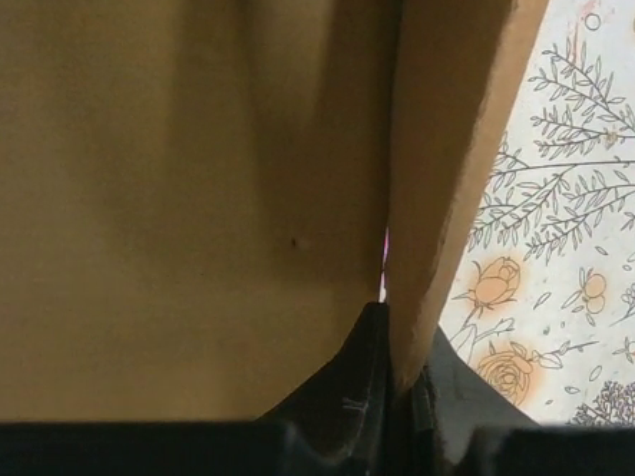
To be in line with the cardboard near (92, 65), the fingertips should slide 3 inches to the left.
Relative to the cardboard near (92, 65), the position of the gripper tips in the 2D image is lower.
